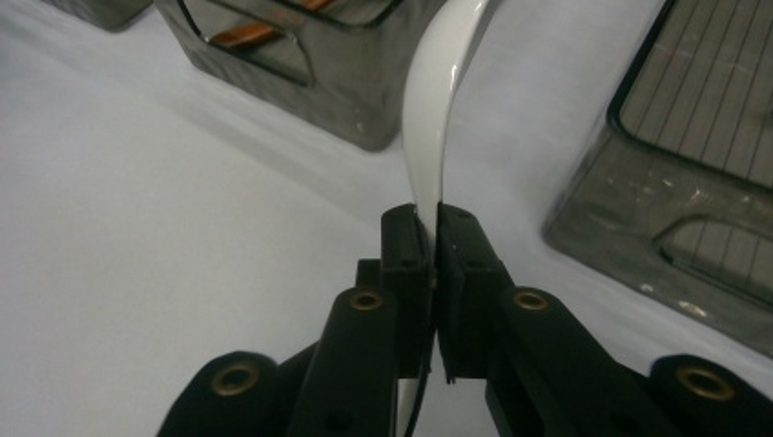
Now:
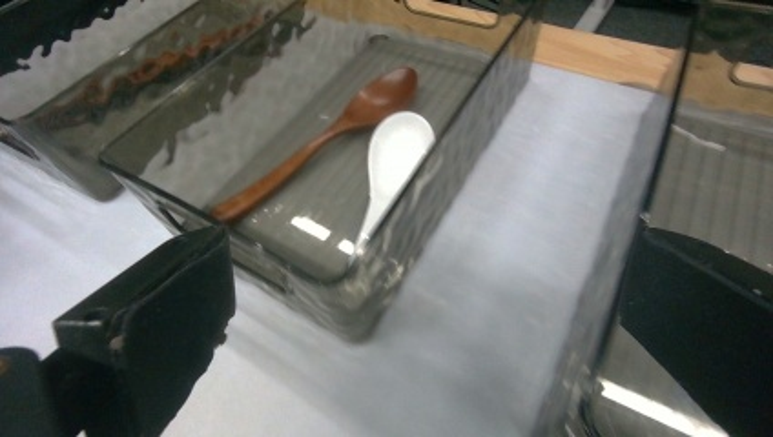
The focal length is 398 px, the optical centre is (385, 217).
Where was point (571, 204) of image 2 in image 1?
[595, 44]
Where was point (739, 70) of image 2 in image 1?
out of view
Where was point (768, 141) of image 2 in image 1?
out of view
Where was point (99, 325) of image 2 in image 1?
on the gripper
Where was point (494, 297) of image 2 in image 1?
[512, 119]
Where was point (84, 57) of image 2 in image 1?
out of view
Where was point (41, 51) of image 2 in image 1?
out of view
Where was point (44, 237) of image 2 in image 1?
[55, 62]
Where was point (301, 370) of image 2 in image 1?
[320, 173]
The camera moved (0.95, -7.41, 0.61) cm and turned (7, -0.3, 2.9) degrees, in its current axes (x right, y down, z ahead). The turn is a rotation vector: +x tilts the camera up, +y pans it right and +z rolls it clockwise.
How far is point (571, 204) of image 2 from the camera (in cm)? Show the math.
In image 1: (595, 44)
Lens distortion: small
Without the rotation = (595, 44) rotated by (-7, 0.3, -2.9) degrees = (581, 89)
Parallax in y = 89 - 204 = -115 px
Pixels from centre = 89 - 217 = -128 px
Depth = (focal length * move down - pixels from centre * move ahead) / parallax = (398 * (-7.41) - (-128) * 0.61) / (-115) = (-2949.18 - (-78.08)) / (-115) = -2871.1 / (-115) = 25.0 cm
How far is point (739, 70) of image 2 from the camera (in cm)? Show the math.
In image 1: out of view, so can't triangulate
Estimated depth ~ 24.6 cm
